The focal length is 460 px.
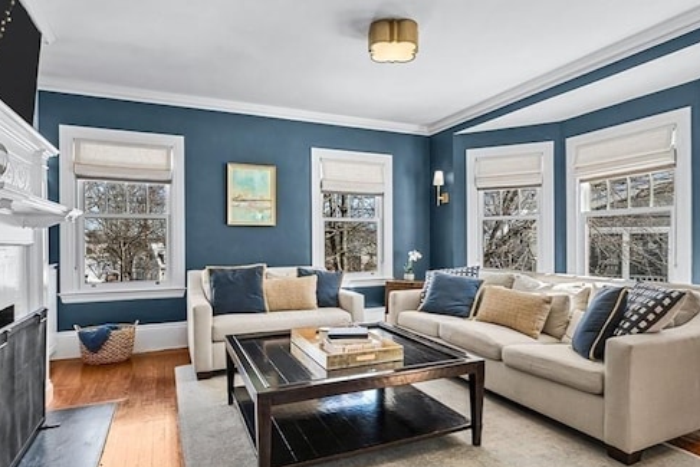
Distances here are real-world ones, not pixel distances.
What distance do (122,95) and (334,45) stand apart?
2281 mm

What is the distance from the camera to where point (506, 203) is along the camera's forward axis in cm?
535

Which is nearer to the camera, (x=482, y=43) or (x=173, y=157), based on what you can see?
(x=482, y=43)

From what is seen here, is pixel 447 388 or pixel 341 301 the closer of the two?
pixel 447 388

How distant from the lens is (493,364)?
3.00 meters

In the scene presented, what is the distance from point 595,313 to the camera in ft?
8.51

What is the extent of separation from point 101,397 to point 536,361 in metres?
2.93

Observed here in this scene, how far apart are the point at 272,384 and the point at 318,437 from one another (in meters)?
0.41

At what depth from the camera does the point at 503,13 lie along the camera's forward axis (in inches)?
115

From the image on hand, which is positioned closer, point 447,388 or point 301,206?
point 447,388

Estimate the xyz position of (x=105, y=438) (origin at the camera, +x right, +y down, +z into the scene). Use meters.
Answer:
(-1.37, 1.15, 2.59)

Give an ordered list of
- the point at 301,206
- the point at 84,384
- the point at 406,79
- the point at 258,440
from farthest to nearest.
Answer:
the point at 301,206 → the point at 406,79 → the point at 84,384 → the point at 258,440

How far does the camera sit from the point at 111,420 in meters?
2.84

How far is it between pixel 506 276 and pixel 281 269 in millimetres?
2160

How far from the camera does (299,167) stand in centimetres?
520

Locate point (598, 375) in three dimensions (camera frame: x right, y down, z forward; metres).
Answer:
(1.25, 0.72, 2.28)

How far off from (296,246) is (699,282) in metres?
3.76

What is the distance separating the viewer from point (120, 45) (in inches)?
135

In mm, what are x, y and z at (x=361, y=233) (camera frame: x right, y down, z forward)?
(145, 2, 5651)

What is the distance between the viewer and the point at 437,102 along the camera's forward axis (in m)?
4.87

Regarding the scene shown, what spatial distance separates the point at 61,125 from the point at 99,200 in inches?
29.1

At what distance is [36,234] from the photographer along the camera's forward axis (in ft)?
9.80

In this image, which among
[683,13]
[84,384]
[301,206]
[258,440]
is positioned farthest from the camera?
[301,206]
